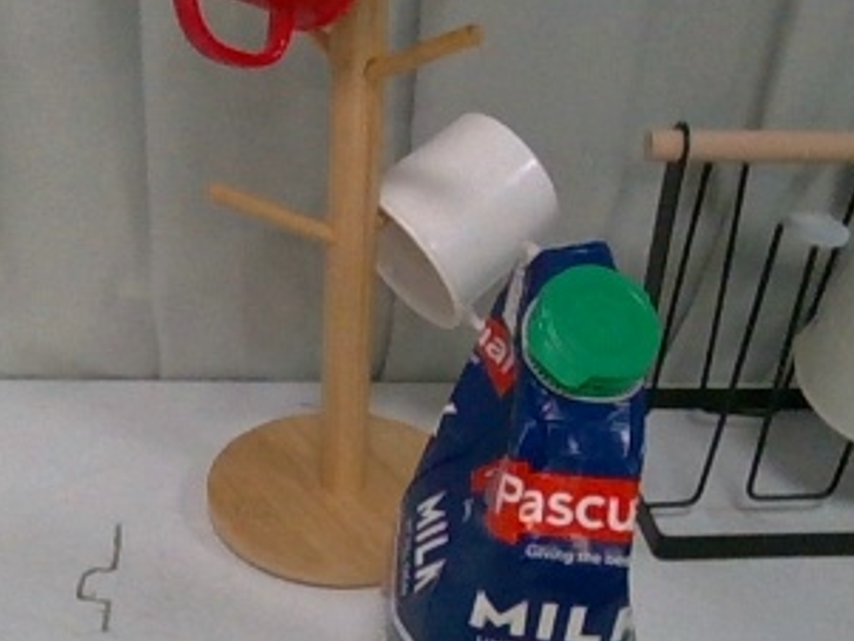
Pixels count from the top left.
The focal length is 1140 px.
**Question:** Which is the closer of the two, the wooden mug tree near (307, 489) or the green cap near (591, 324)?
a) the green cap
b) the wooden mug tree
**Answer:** a

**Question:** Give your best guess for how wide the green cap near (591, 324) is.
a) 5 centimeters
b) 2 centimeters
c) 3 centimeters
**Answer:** c

